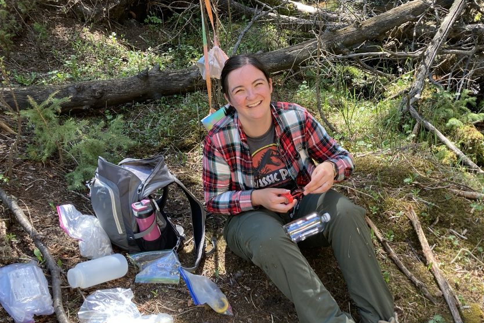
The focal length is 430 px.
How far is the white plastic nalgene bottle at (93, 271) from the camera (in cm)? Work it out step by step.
Edges: (67, 280), (127, 262)
Physical size ≈ 37.3 cm
Size in pixels = sqrt((127 - 67)^2 + (280 - 262)^2) = 63 px
Distance from the camera = focal length * physical size / size in pixels = 430 * 37.3 / 63 = 254.6 cm
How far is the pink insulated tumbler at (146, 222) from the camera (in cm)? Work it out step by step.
Edges: (144, 199), (148, 241)
Physical size ≈ 26.5 cm
Size in pixels = sqrt((148 - 144)^2 + (241 - 199)^2) = 42 px
Distance from the camera = focal length * physical size / size in pixels = 430 * 26.5 / 42 = 271.3 cm
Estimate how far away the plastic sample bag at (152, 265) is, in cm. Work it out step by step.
Edges: (130, 261), (180, 262)
Physical size ≈ 30.9 cm
Size in pixels = sqrt((180 - 130)^2 + (262 - 261)^2) = 50 px
Distance from the camera = focal length * physical size / size in pixels = 430 * 30.9 / 50 = 265.7 cm
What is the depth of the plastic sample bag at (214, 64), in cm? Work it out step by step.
Edges: (202, 78), (226, 55)
Physical size ≈ 26.1 cm
Size in pixels = sqrt((226 - 202)^2 + (78 - 55)^2) = 33 px
Distance from the camera = focal length * physical size / size in pixels = 430 * 26.1 / 33 = 340.1 cm
